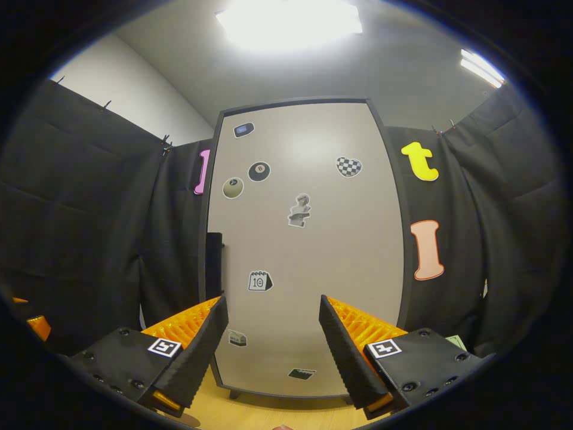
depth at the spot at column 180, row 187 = 0.984 meters
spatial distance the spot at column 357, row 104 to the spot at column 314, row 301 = 0.472 meters
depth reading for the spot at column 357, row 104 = 0.352 meters
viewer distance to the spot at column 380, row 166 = 0.307 meters
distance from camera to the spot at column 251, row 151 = 0.369 meters
